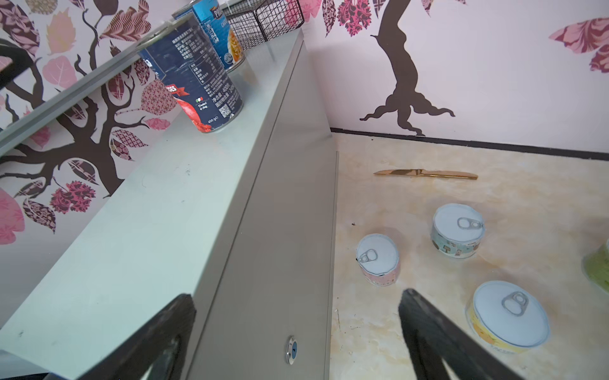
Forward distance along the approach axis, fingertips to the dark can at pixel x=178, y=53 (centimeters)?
Close to 20cm.
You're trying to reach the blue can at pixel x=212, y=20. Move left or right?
Pretty sure it's left.
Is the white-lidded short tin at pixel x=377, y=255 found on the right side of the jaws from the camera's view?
Yes.
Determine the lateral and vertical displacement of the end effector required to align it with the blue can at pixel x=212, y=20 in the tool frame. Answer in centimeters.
Move the gripper 14cm left and 15cm up.
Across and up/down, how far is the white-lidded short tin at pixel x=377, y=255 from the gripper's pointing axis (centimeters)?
Move 15cm right and 20cm down.
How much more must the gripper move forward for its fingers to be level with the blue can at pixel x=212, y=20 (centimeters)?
Roughly 39cm.
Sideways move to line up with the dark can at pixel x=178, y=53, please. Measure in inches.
It's 5in left.
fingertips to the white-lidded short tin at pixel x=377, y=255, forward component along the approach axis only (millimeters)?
The white-lidded short tin at pixel x=377, y=255 is 228mm ahead.
